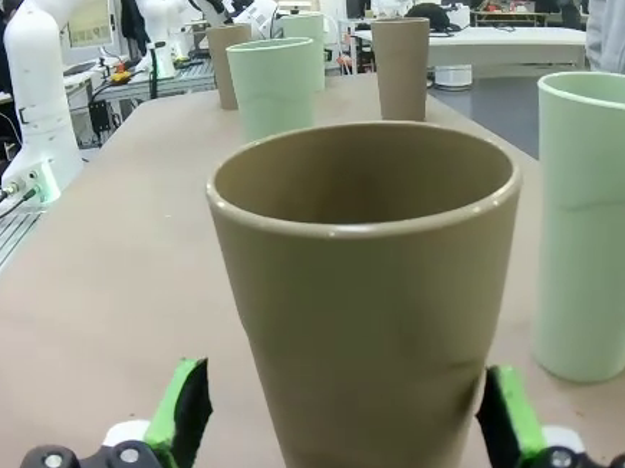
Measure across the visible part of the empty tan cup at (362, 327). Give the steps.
Physical size ≈ 7.0 cm
Edges: (244, 326), (495, 330)
Size in the image = √((495 - 244)² + (330 - 326)²) = 251 px
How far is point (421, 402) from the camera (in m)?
0.13
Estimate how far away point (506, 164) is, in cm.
13.9
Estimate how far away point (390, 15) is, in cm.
505.2
